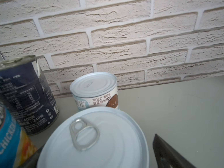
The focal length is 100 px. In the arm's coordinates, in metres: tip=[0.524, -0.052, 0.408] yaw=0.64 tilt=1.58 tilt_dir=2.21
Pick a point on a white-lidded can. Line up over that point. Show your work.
White-lidded can: pixel (94, 86)
Going straight down, the gripper lands at: (110, 166)
Error right in the picture ≈ -0.012 m
Error up in the picture ≈ 0.070 m
Picture right, in the arm's axes = (cos(yaw), sin(yaw)) = (cos(0.64), sin(0.64)) = (0.802, 0.597)
Picture up, in the arm's axes = (-sin(yaw), cos(yaw)) = (-0.597, 0.802)
Move = error right * picture right + error up * picture up = -0.012 * (0.802, 0.597) + 0.070 * (-0.597, 0.802) = (-0.051, 0.049) m
Target = tip + move = (0.524, -0.052) + (-0.051, 0.049) = (0.473, -0.003) m
Distance to move = sqrt((-0.051)^2 + 0.049^2) = 0.071 m
Lined up already (within 0.02 m)? 0.071 >= 0.02, so no
